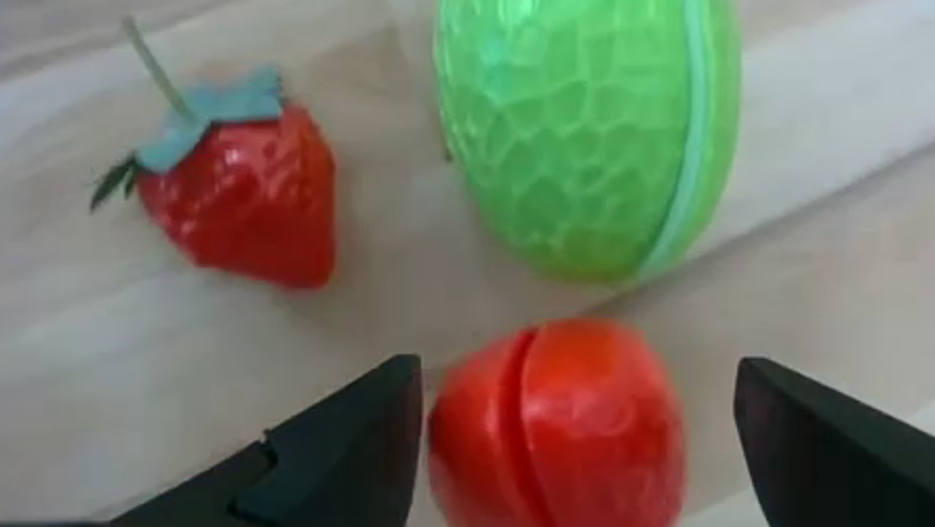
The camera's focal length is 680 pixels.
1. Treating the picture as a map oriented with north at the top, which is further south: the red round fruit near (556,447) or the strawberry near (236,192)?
The red round fruit.
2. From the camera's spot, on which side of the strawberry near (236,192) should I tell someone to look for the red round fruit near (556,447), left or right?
Right.
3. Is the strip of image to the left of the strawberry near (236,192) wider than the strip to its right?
No.
